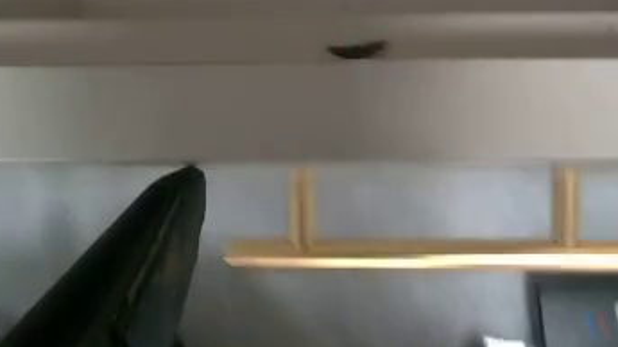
Q: Need depth of pixel [339, 222] from the camera.
A: 25.4 inches
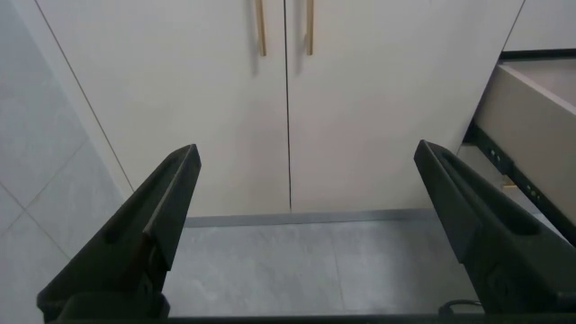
Q: Need depth of pixel [178, 106] from the camera.
A: 22.8 inches
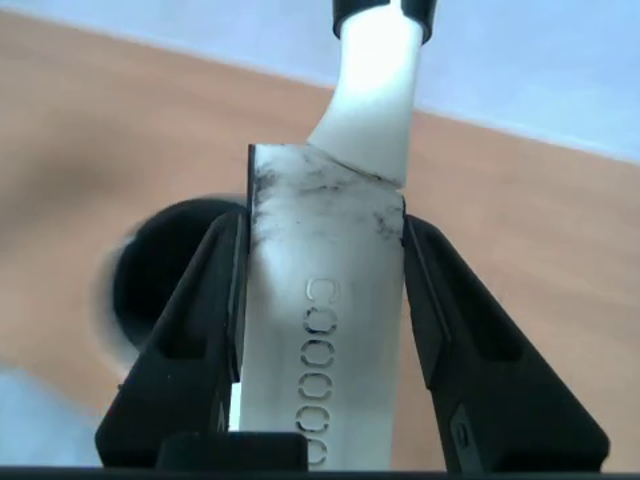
Q: Need depth of pixel [134, 38] from the camera.
A: 31.7 inches
